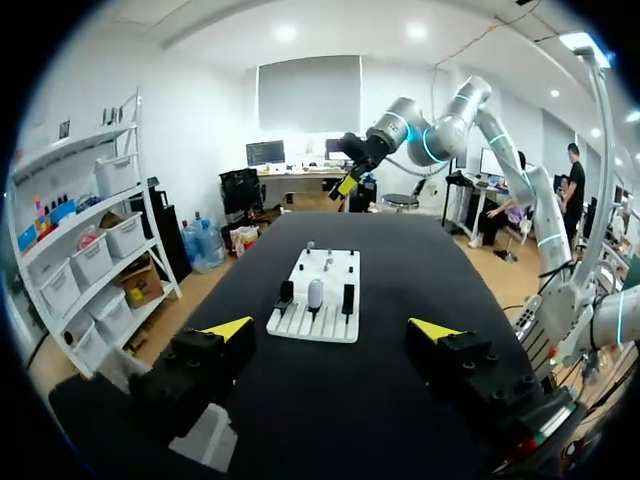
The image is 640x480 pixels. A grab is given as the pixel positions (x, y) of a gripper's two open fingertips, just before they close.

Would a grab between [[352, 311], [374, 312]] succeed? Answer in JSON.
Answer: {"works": false, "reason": "finger_hits_object"}

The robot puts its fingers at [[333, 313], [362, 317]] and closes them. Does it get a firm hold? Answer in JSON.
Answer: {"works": true}

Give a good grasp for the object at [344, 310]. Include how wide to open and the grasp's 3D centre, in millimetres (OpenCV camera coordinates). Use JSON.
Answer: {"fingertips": [[337, 307], [358, 308]], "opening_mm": 40, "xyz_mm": [33, 118, 376]}

